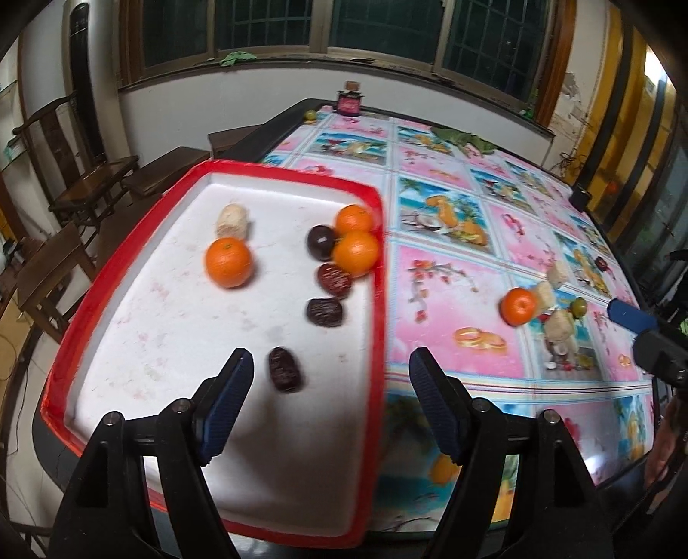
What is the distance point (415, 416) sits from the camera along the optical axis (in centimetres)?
15.0

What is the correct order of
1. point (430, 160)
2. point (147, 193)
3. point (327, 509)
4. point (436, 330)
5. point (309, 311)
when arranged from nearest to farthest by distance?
point (327, 509) → point (309, 311) → point (436, 330) → point (430, 160) → point (147, 193)

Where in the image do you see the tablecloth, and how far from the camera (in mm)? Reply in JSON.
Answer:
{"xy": [519, 306], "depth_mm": 189}

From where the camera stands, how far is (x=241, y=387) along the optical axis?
95mm

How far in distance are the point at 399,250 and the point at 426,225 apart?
6.5 cm

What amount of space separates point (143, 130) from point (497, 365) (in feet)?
7.010

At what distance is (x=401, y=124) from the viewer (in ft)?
1.845

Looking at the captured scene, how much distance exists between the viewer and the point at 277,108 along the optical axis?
1206 mm

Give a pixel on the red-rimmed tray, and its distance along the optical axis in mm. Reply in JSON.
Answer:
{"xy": [379, 301], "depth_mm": 180}

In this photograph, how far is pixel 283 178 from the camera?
0.887ft

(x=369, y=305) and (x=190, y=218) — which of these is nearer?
(x=369, y=305)

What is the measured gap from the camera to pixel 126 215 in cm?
68.2

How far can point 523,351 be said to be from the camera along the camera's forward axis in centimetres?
18.6

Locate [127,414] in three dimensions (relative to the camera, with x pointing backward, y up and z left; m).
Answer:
(-0.115, -0.085, 0.130)

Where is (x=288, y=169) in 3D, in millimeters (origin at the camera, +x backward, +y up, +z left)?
(-264, 120, 46)

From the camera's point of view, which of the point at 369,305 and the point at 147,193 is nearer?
the point at 369,305

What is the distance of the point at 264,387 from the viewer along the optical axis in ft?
0.486

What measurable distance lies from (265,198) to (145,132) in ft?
6.096

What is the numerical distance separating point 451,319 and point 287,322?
133mm
